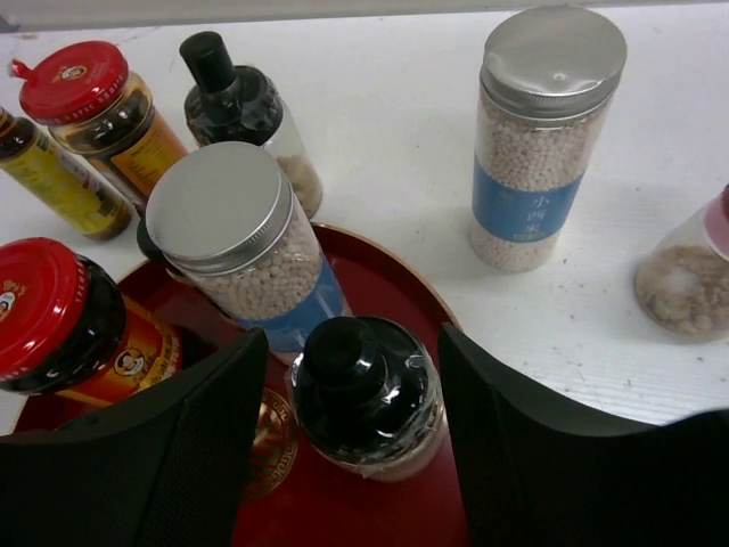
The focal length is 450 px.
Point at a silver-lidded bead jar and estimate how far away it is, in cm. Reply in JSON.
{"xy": [553, 59], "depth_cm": 18.2}
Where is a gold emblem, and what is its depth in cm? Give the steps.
Position in the image: (275, 449)
Edge pixels: (265, 494), (284, 399)
Apparent size = √((284 - 265)² + (494 - 399)²) = 97 px
Actual size ≈ 5.6 cm
Distance from the camera = focal length · actual size / apparent size = 450 · 5.6 / 97 = 26.0 cm
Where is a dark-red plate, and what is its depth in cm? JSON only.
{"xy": [302, 501], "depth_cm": 26.0}
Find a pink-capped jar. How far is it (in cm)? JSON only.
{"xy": [681, 282], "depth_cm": 23.9}
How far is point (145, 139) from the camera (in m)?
0.291
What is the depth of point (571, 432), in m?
0.060
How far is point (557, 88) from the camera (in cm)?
17.5
